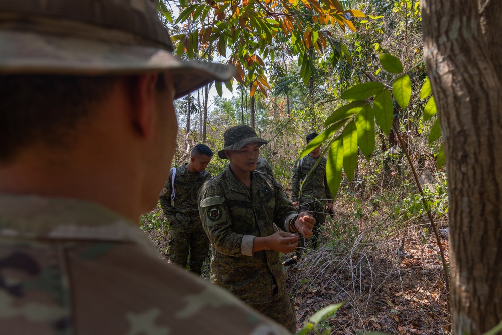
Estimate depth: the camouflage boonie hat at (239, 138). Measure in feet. About 8.0 feet.
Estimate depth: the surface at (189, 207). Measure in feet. About 11.8 feet.
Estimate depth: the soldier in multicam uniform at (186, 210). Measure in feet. About 11.7 feet.
